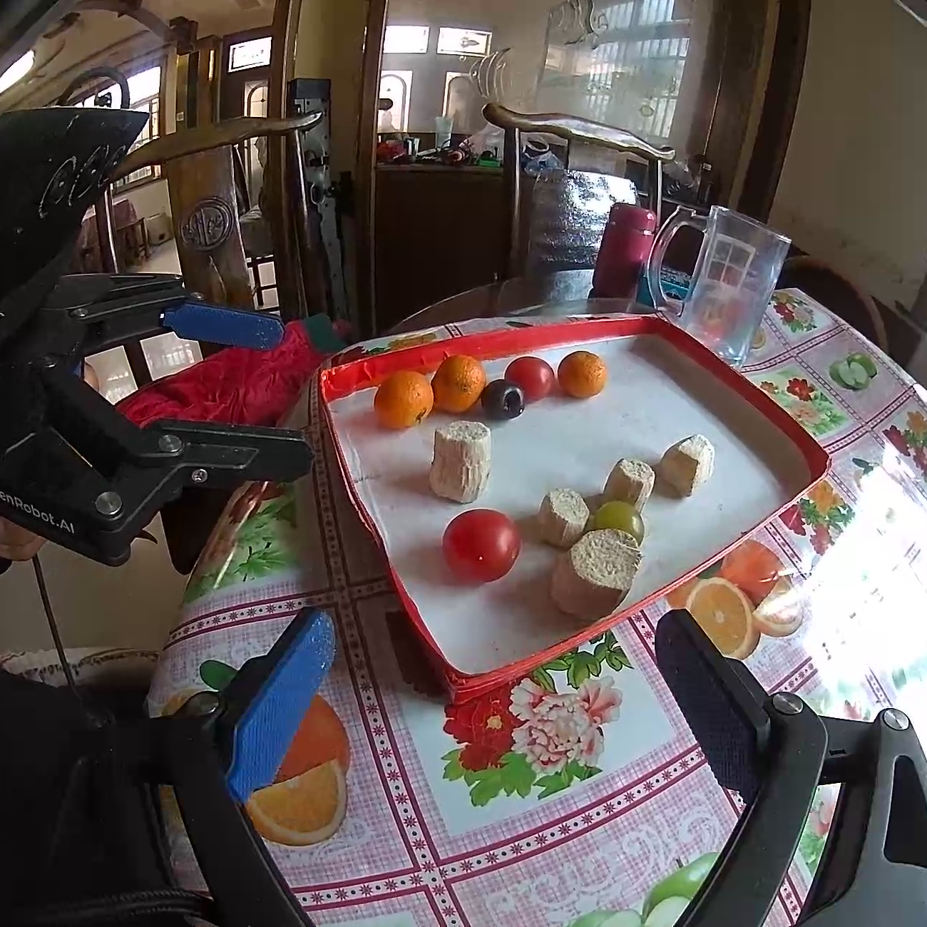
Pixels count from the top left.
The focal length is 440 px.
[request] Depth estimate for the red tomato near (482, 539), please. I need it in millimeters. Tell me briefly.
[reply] The estimated depth of the red tomato near (482, 539) from the camera is 170 millimeters.
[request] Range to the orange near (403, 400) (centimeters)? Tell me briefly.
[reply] In this image, the depth of the orange near (403, 400) is roughly 22.7 centimeters.
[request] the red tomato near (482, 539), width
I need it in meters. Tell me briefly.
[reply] The true width of the red tomato near (482, 539) is 0.031 meters.
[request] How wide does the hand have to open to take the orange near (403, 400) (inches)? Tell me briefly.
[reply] The orange near (403, 400) is roughly 1.3 inches across.
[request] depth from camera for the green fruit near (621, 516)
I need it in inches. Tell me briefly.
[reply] The green fruit near (621, 516) has a depth from the camera of 7.4 inches.
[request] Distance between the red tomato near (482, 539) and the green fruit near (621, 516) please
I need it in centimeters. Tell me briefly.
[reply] distance from the red tomato near (482, 539) to the green fruit near (621, 516) is roughly 6.4 centimeters
